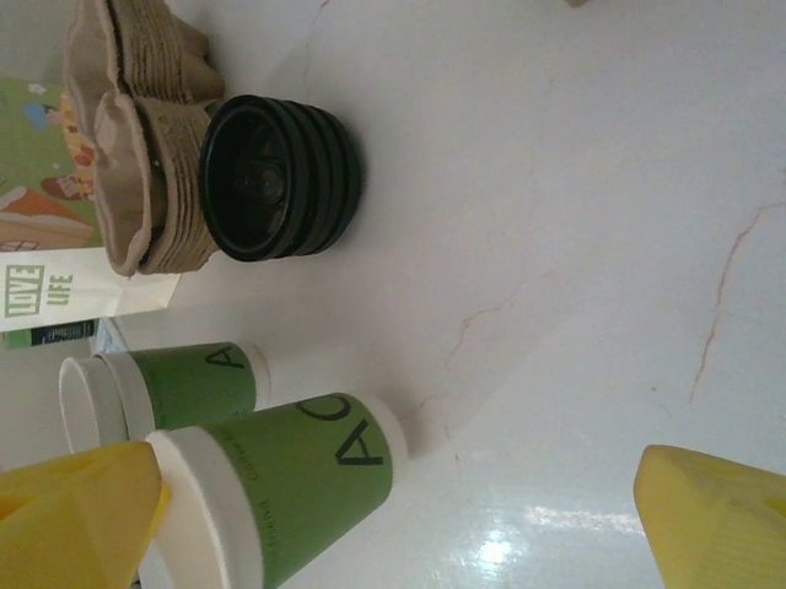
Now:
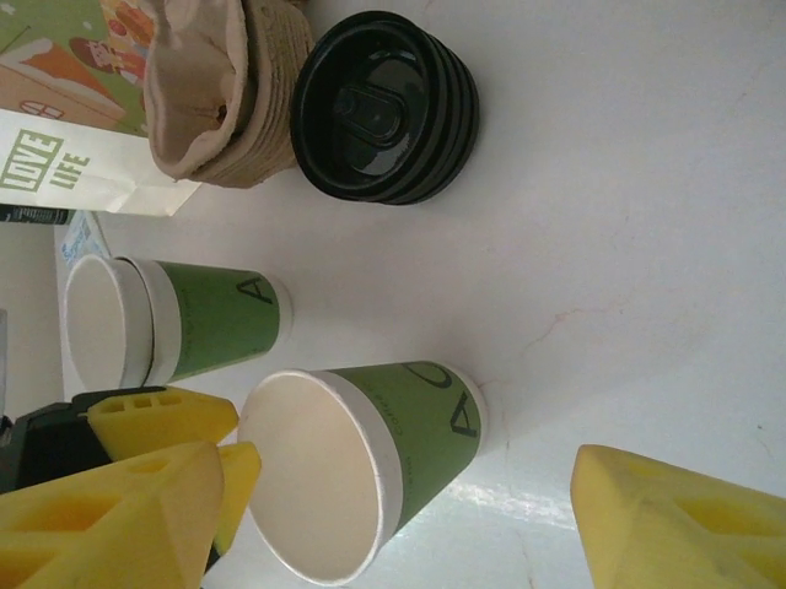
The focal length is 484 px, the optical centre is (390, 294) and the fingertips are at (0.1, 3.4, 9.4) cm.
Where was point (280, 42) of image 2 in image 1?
[181, 141]
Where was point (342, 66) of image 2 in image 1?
[234, 146]
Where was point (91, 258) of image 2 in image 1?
[68, 361]
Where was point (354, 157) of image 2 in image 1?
[261, 221]
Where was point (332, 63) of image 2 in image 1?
[222, 146]
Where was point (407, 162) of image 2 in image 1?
[286, 217]
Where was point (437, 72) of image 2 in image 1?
[290, 134]
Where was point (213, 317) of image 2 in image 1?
[183, 391]
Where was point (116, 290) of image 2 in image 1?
[84, 385]
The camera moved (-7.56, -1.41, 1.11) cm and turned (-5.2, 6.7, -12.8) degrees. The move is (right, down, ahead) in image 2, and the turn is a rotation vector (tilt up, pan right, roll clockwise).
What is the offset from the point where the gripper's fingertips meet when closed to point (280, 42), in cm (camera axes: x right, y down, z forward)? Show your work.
Match in image 1: (181, 141)
Lens distortion: small
Corrected for the turn = (181, 141) rotated by (5.2, -6.7, 12.8) degrees = (150, 27)
Shift in x = 150 - 280 = -130 px
Pixels from centre = 150 - 390 = -240 px
Depth = (focal length * move right - pixels from centre * move ahead) / shift = (484 * (-7.56) - (-240) * 1.11) / (-130) = (-3659.04 - (-266.4)) / (-130) = -3392.64 / (-130) = 26.1 cm
Right of the camera ~ -6.0 cm
Down from the camera ~ -13.8 cm
Offset = (right, down, depth) - fingertips = (-6.0, -13.8, 26.1) - (0.1, 3.4, 9.4) = (-6.1, -17.2, 16.7) cm
Between the fingers? no
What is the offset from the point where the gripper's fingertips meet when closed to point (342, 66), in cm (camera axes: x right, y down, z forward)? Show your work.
Match in image 1: (234, 146)
Lens distortion: small
Corrected for the turn = (234, 146) rotated by (5.2, -6.7, 12.8) degrees = (208, 49)
Shift in x = 208 - 342 = -134 px
Pixels from centre = 208 - 390 = -182 px
Depth = (focal length * move right - pixels from centre * move ahead) / shift = (484 * (-7.56) - (-182) * 1.11) / (-134) = (-3659.04 - (-202.02)) / (-134) = -3457.02 / (-134) = 25.8 cm
Right of the camera = (x - centre x) * depth / focal length = (342 - 390) * 25.8 / 484 = -2.6 cm
Down from the camera = (y - centre y) * depth / focal length = (66 - 294) * 25.8 / 484 = -12.2 cm
Offset = (right, down, depth) - fingertips = (-2.6, -12.2, 25.8) - (0.1, 3.4, 9.4) = (-2.7, -15.6, 16.4) cm
Between the fingers? no
